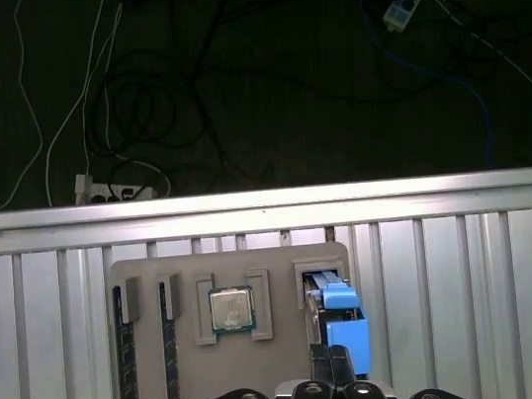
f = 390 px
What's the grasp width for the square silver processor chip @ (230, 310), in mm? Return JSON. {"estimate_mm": 36}
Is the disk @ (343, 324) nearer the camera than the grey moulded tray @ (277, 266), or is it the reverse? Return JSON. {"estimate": "disk"}
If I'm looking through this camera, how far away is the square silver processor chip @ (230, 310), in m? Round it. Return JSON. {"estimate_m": 0.33}
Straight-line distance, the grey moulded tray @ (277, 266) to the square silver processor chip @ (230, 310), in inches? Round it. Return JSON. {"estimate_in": 2}
